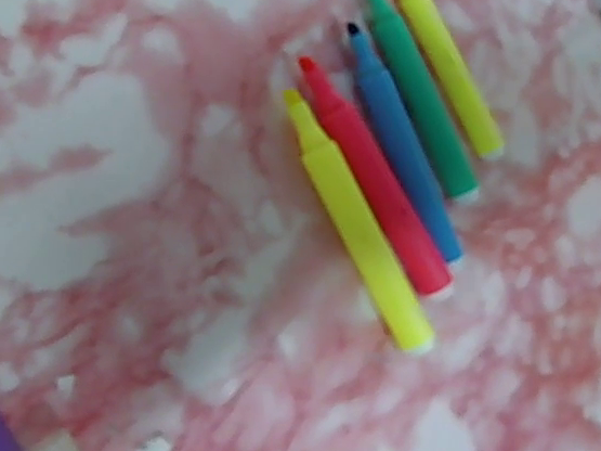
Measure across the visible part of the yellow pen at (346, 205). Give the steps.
Actual size ~ 12.1 cm
Endpoints: (287, 91), (422, 351)
Size in pixels = sqrt((422 - 287)**2 + (351 - 91)**2) = 293 px
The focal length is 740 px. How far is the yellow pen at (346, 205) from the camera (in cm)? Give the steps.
Distance from the camera = focal length * actual size / size in pixels = 740 * 12.1 / 293 = 30.6 cm
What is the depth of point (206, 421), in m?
0.23
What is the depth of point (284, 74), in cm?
29.9
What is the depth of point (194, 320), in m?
0.24
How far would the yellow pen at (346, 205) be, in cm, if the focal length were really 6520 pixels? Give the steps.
Distance from the camera = focal length * actual size / size in pixels = 6520 * 12.1 / 293 = 269.3 cm
